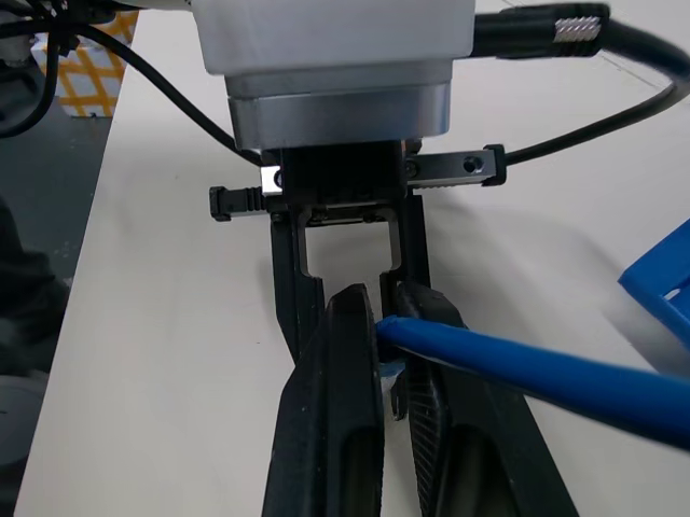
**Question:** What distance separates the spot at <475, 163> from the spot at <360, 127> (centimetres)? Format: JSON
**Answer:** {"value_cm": 7.0}

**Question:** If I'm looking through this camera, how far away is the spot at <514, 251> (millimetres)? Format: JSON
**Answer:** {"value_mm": 213}

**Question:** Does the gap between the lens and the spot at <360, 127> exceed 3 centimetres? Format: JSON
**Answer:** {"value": true}

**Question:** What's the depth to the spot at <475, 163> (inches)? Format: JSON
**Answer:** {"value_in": 5.6}

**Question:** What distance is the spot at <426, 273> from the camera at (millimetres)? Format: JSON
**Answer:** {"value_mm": 138}

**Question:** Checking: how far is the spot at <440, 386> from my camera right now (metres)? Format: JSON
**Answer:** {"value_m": 0.064}

